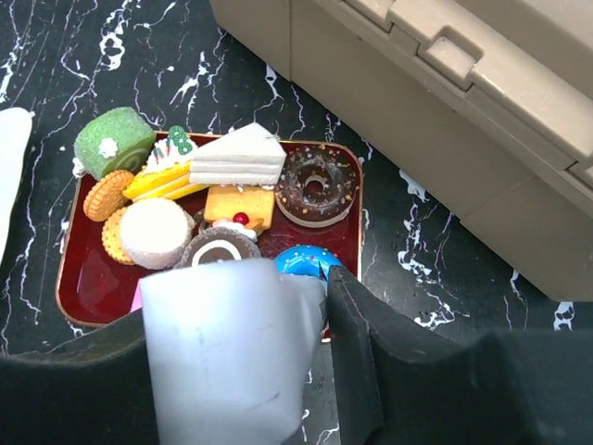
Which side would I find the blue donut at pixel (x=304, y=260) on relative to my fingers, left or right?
right

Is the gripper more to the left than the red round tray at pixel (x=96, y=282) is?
No

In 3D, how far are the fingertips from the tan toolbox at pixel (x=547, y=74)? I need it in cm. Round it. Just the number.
15

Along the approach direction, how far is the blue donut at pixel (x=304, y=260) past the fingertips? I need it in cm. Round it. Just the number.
10

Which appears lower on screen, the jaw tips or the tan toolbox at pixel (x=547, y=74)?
The jaw tips

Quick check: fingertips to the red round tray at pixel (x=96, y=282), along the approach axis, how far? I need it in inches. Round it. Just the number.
4

